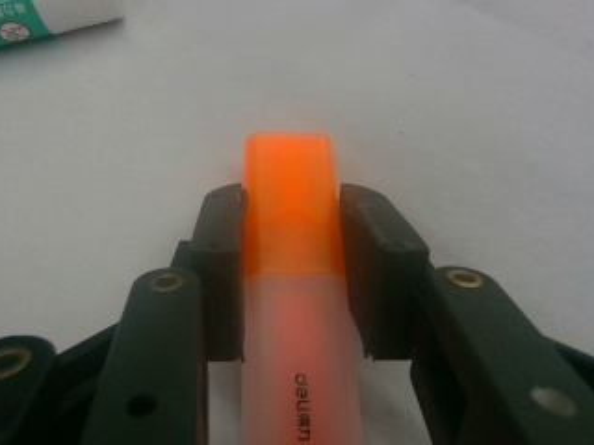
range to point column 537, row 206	12 centimeters
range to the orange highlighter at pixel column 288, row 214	9 centimeters
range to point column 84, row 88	13 centimeters
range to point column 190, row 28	15 centimeters
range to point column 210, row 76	14 centimeters
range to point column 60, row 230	11 centimeters
